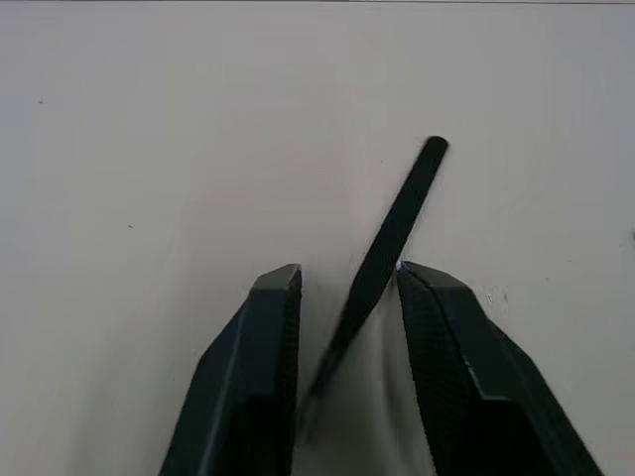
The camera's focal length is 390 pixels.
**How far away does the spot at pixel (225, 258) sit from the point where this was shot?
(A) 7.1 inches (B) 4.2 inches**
(B) 4.2 inches

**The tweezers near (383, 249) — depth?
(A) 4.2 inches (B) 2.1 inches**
(A) 4.2 inches

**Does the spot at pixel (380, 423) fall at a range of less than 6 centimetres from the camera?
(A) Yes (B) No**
(B) No

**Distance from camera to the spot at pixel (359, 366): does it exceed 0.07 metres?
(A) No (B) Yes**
(B) Yes

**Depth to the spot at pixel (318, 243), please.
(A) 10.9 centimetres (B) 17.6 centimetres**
(A) 10.9 centimetres

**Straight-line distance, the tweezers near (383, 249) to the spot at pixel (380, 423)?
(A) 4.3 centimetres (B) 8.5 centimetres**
(A) 4.3 centimetres

